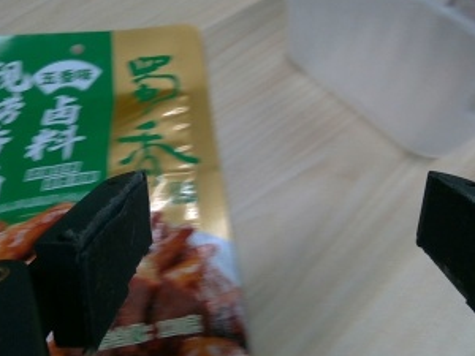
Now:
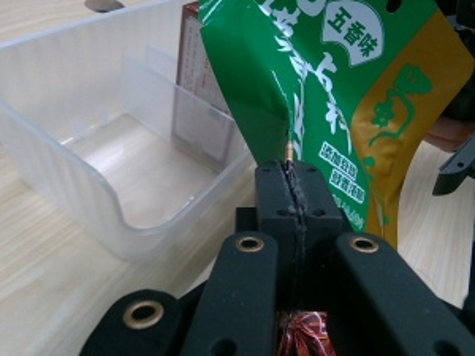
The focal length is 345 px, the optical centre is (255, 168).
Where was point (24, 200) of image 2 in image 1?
[294, 81]
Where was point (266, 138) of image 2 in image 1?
moved
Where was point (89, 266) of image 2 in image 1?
[371, 155]
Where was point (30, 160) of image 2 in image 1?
[330, 30]
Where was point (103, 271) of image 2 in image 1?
[386, 162]
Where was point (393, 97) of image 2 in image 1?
moved
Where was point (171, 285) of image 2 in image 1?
hidden
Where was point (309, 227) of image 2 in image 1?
moved
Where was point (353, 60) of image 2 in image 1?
moved
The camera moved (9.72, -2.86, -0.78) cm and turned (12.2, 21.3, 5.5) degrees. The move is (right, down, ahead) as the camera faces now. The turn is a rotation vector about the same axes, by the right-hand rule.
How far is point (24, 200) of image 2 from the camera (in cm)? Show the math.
Match in image 1: (294, 81)
Lens distortion: small
With the camera's turn undone = (294, 81) rotated by (-12.2, -21.3, -5.5) degrees = (159, 158)
Shift in x = 159 − 24 = 135 px
Pixels from centre = 159 − 255 = -96 px
Depth = (focal length × move right − pixels from centre × move ahead) ÷ shift = (345 × 9.72 − (-96) × (-0.78)) ÷ 135 = (3353.4 − 74.88) ÷ 135 = 3278.52 ÷ 135 = 24.3 cm
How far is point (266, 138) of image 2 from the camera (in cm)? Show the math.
Match in image 1: it moved, so can't triangulate
Estimated depth ≈ 14.6 cm
